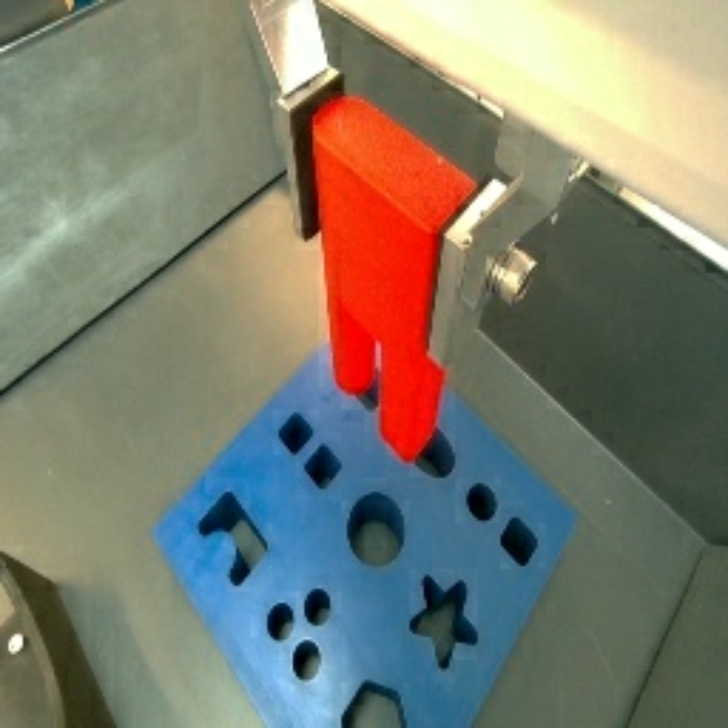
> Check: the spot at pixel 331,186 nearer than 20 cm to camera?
Yes.
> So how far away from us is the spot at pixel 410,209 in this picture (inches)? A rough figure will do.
It's 4 in away.
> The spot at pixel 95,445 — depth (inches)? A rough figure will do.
Roughly 17 in.
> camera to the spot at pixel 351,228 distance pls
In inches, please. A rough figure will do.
I'd say 5 in.
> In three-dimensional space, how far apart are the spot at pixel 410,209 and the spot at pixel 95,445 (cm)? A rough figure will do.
Around 42 cm, point to point.
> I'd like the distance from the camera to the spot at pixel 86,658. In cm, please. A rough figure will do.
The depth is 34 cm.
